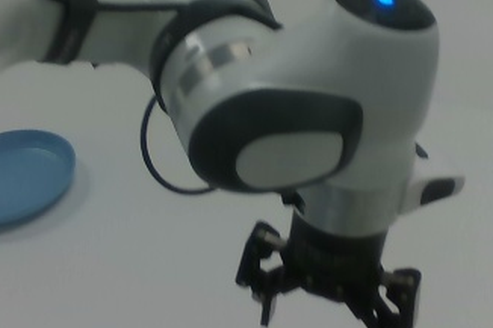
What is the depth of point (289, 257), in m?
0.740
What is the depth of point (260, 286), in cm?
77.9
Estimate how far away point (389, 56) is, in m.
0.564
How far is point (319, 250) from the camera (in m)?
0.685
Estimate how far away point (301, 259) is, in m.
0.704
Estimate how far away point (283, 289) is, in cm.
75.6
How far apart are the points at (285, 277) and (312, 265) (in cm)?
7.4
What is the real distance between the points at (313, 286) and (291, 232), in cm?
6.1
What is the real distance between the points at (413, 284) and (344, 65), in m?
0.237
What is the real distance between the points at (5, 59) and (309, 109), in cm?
19.5
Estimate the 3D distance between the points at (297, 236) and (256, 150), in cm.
16.0
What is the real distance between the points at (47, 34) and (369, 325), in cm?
35.7
